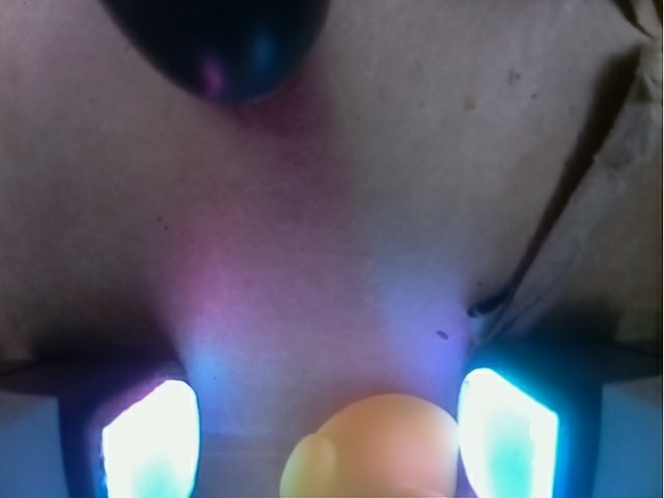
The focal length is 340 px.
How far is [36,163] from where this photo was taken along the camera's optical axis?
4.4cm

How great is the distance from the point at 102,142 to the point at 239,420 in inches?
2.03

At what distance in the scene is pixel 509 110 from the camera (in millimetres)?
45

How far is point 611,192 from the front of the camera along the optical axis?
0.044 meters

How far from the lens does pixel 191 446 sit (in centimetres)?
6.3

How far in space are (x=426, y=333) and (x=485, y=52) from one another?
0.042m

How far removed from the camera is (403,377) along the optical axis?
61 mm

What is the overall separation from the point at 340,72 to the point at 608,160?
3.8cm

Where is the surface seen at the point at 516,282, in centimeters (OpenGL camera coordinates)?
(3.3, -0.5, -5.5)

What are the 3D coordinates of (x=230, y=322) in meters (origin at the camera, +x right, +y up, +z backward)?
(-0.014, -0.011, -0.055)

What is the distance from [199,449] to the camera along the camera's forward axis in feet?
0.213

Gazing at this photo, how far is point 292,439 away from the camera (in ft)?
0.213

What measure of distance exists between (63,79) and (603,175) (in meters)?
0.073

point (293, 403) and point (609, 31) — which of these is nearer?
point (609, 31)

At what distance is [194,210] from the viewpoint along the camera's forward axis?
0.048 metres
